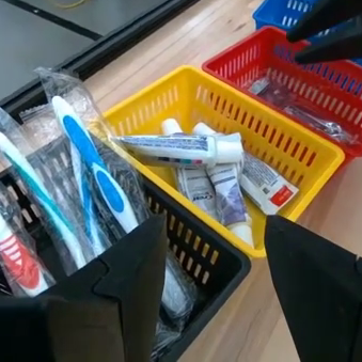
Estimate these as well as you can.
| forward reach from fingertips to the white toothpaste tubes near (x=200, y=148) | 0.15 m |
